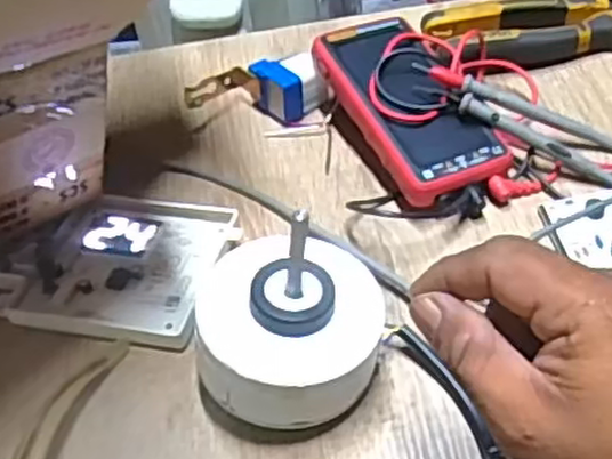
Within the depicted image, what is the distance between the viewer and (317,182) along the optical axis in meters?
0.529

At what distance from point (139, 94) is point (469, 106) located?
25.1cm

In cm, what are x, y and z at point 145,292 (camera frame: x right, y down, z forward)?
(-8.7, 3.4, 47.2)

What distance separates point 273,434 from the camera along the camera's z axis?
413 mm

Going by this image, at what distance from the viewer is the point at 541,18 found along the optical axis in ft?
1.979

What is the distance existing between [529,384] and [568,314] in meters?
0.028

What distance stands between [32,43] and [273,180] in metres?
0.204

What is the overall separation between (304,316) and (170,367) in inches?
3.82

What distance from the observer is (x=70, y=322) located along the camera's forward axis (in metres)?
0.464

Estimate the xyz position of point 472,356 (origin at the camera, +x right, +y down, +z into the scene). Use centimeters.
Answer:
(6.1, 4.6, 29.5)

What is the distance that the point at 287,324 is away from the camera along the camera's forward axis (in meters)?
0.385

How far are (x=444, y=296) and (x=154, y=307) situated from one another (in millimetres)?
204

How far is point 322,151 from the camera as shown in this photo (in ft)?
1.787

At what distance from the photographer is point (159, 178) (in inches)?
21.60

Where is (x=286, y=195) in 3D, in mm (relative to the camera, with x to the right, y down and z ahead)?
(-11, -22, 528)

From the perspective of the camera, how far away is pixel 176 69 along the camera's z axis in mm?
631

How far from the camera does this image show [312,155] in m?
0.544
